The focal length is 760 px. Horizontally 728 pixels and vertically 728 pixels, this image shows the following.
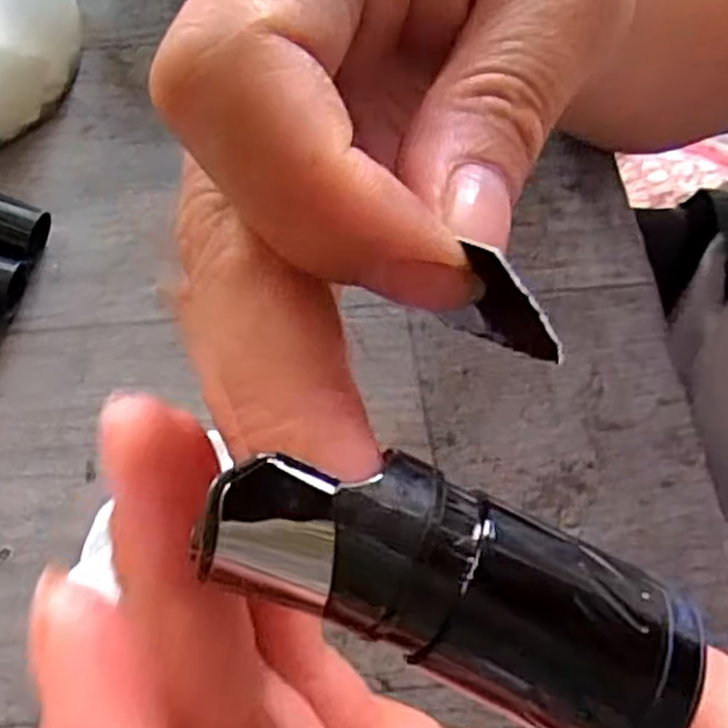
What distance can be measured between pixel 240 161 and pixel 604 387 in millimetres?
225

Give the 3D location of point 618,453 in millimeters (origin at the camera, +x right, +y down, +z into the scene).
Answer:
(86, 29, 283)

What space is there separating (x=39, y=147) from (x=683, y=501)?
0.270m

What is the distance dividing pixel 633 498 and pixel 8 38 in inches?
10.64

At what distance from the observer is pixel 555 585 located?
100 millimetres

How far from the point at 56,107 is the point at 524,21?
23.3 cm

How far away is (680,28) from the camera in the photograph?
26.1 cm

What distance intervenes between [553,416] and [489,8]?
185 mm

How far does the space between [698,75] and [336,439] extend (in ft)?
0.819

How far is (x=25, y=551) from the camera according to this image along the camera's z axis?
24.2 centimetres

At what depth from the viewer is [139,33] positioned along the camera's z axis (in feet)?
0.986

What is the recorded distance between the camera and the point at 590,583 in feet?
0.334

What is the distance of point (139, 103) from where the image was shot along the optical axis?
295 mm

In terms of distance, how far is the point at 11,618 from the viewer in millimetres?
236

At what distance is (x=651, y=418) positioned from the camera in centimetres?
28.7

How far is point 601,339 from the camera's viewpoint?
0.293m

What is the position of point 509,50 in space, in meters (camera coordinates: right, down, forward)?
(0.021, -0.047, 0.114)

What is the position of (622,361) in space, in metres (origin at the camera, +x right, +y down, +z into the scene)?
(0.091, -0.003, 0.293)
